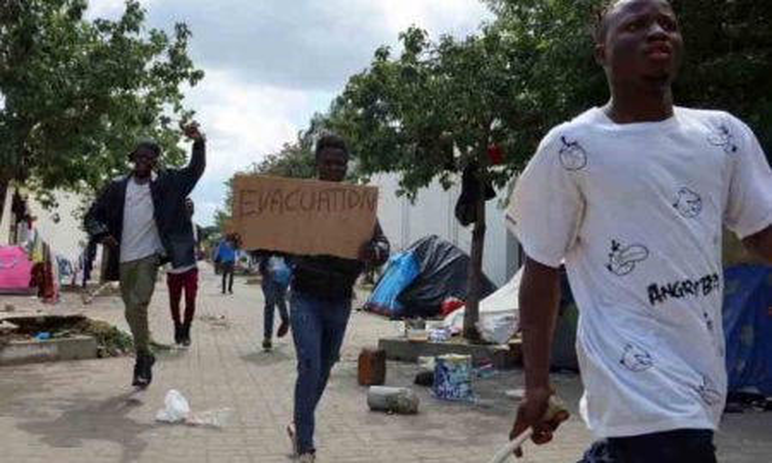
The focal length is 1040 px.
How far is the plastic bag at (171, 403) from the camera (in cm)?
737.5
